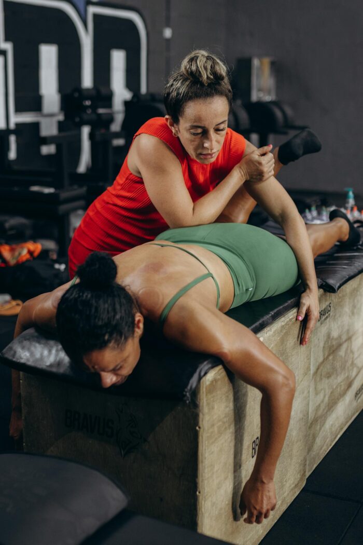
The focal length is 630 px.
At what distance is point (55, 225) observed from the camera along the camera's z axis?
16.1 feet

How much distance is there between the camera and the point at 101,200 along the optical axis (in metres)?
2.17

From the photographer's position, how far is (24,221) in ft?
14.3

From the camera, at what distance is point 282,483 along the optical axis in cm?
183

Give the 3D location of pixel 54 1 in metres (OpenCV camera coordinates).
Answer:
(-1.09, -2.32, 5.43)

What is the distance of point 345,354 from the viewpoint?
2.27m

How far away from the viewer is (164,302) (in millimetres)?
1451

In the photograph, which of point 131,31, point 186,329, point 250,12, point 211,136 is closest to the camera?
point 186,329

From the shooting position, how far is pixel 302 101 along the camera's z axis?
761 cm

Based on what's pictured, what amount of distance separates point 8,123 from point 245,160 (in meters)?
3.70

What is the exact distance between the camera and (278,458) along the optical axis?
158cm

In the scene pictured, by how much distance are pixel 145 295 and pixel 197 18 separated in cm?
656

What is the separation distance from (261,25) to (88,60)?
273cm

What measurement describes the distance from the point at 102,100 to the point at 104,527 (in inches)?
191

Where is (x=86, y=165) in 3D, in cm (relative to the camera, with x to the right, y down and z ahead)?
(-92, -105, 618)

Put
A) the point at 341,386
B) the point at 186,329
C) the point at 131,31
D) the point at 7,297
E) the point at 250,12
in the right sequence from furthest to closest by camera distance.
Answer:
the point at 250,12
the point at 131,31
the point at 7,297
the point at 341,386
the point at 186,329

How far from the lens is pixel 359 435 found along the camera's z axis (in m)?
2.33

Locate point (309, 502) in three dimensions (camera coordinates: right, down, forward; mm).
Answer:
(388, 697, 1925)

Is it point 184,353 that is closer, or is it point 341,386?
point 184,353

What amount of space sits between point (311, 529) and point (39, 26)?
475cm

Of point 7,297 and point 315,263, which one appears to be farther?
point 7,297

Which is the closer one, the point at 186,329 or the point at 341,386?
the point at 186,329

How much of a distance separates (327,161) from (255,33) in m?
1.80
